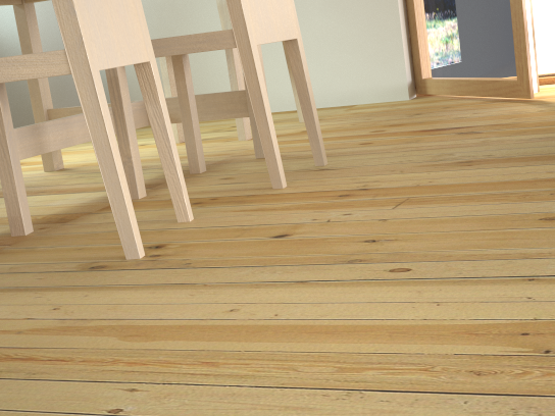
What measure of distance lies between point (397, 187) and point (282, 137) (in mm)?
1385

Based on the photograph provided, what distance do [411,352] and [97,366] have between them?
440mm

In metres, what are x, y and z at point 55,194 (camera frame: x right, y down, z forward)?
(-0.70, -0.04, 2.92)

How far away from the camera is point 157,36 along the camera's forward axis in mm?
4839

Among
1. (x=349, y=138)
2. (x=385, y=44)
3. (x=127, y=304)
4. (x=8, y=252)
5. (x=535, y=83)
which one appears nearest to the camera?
(x=127, y=304)

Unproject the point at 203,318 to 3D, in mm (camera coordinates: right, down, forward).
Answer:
(-114, 172, 1423)

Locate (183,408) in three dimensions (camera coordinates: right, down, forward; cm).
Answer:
(-11, 24, 109)

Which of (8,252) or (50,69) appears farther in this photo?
(8,252)

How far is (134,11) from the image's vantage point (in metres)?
2.07

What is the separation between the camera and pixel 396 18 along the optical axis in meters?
4.29

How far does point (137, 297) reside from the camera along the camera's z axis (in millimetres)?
1600

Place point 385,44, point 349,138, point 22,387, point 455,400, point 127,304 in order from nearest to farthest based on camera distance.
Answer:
1. point 455,400
2. point 22,387
3. point 127,304
4. point 349,138
5. point 385,44

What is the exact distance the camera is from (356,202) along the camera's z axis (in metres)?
2.13

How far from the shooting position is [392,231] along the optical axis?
5.89 feet

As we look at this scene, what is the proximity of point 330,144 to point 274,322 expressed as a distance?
1.88 metres

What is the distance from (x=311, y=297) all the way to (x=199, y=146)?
5.07 feet

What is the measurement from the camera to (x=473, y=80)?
3943 mm

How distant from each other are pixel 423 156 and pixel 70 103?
8.84ft

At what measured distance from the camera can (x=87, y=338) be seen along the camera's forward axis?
4.65 feet

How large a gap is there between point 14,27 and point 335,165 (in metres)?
2.60

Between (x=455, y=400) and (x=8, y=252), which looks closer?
(x=455, y=400)

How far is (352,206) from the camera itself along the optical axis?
209 cm
